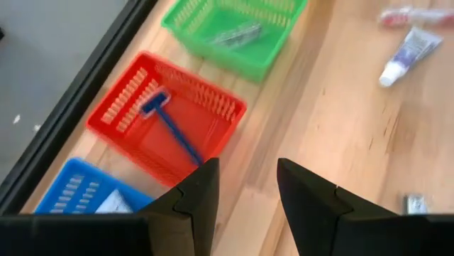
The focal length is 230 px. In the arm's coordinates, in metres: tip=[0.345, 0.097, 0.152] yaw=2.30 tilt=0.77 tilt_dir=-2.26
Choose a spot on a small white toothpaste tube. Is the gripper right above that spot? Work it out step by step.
Small white toothpaste tube: pixel (421, 42)
Where the gripper would land: (259, 204)
Offset right in the picture ≈ 0.208 m
Offset up in the picture ≈ 0.184 m
Picture right, in the arm's axes = (cos(yaw), sin(yaw)) = (cos(2.30), sin(2.30)) = (-0.666, 0.746)
Picture up, in the arm's axes = (-sin(yaw), cos(yaw)) = (-0.746, -0.666)
Move = offset right · picture right + offset up · picture up = 0.208 · (-0.666, 0.746) + 0.184 · (-0.746, -0.666) = (-0.276, 0.033) m
New position = tip + move = (0.345, 0.097) + (-0.276, 0.033) = (0.069, 0.130) m
Length of the move = √((-0.276)² + 0.033²) = 0.278 m
Lined up (within 0.02 m)? 0.278 ≥ 0.02, so no
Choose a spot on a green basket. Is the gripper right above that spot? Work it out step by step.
Green basket: pixel (197, 18)
Where the gripper would land: (259, 204)
Offset right in the picture ≈ -0.075 m
Offset up in the picture ≈ 0.252 m
Picture right, in the arm's axes = (cos(yaw), sin(yaw)) = (cos(2.30), sin(2.30)) = (-0.666, 0.746)
Picture up, in the arm's axes = (-sin(yaw), cos(yaw)) = (-0.746, -0.666)
Move = offset right · picture right + offset up · picture up = -0.075 · (-0.666, 0.746) + 0.252 · (-0.746, -0.666) = (-0.138, -0.224) m
New position = tip + move = (0.345, 0.097) + (-0.138, -0.224) = (0.207, -0.127) m
Length of the move = √((-0.138)² + (-0.224)²) = 0.263 m
Lined up (within 0.02 m)? 0.263 ≥ 0.02, so no
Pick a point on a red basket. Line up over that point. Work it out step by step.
Red basket: pixel (206, 111)
Where the gripper would land: (259, 204)
Offset right in the picture ≈ -0.062 m
Offset up in the picture ≈ 0.113 m
Picture right, in the arm's axes = (cos(yaw), sin(yaw)) = (cos(2.30), sin(2.30)) = (-0.666, 0.746)
Picture up, in the arm's axes = (-sin(yaw), cos(yaw)) = (-0.746, -0.666)
Move = offset right · picture right + offset up · picture up = -0.062 · (-0.666, 0.746) + 0.113 · (-0.746, -0.666) = (-0.043, -0.122) m
New position = tip + move = (0.345, 0.097) + (-0.043, -0.122) = (0.302, -0.025) m
Length of the move = √((-0.043)² + (-0.122)²) = 0.129 m
Lined up already (within 0.02 m)? 0.129 ≥ 0.02, so no
